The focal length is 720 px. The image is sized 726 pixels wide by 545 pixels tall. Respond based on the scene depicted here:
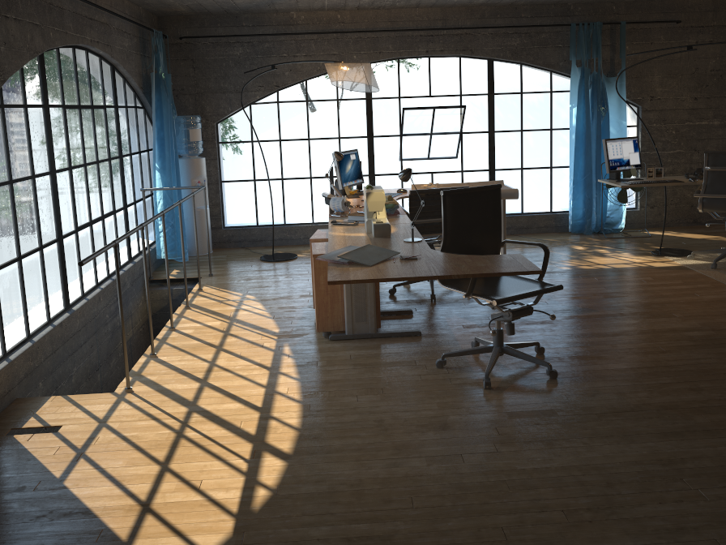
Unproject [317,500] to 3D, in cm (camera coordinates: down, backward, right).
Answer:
(87, -283, -18)

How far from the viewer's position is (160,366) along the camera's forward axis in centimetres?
437

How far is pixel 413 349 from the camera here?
175 inches

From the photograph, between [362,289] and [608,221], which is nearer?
[362,289]

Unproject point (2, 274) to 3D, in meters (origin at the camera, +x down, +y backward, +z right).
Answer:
(0.04, -17.64, -8.81)

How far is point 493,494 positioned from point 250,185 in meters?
20.9

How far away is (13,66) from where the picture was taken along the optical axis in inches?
157

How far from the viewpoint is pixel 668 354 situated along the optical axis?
165 inches

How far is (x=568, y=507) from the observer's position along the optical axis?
2707mm

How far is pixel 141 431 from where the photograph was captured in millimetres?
3494

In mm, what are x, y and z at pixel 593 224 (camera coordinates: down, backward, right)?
(-534, -7868, 2552)

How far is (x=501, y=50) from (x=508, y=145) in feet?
35.6

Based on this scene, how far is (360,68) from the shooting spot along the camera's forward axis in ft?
18.7

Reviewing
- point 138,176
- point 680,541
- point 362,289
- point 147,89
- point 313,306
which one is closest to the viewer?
point 680,541

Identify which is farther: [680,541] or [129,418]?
[129,418]

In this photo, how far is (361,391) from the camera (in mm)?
3857

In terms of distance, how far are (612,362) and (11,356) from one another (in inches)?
132

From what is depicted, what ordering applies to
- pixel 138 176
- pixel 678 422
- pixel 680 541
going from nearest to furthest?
pixel 680 541, pixel 678 422, pixel 138 176

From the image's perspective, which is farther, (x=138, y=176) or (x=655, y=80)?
(x=138, y=176)

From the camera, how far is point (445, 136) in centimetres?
1927

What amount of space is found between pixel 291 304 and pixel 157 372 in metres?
1.51

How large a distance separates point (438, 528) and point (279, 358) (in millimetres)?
1985

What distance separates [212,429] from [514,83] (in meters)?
17.3
